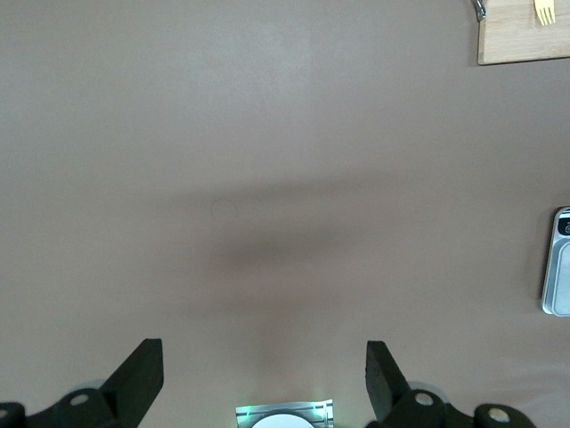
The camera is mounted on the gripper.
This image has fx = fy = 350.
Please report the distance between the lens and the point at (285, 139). roughly 53.8 cm
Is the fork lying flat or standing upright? Lying flat.
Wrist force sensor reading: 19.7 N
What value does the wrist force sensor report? 19.7 N.
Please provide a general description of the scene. A smooth greyish-beige surface fills most of the view and is largely empty. A light wooden board with a fork on it is partly visible at the upper right, and a pale blue phone is at the right edge. Two black gripper fingers reach in from the bottom, with a partly visible silvery object showing green light between them.
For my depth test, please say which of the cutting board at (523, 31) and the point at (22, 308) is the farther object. the point at (22, 308)
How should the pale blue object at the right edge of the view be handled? It should be gripped gently by its long sides, without pressing on the dark camera area.
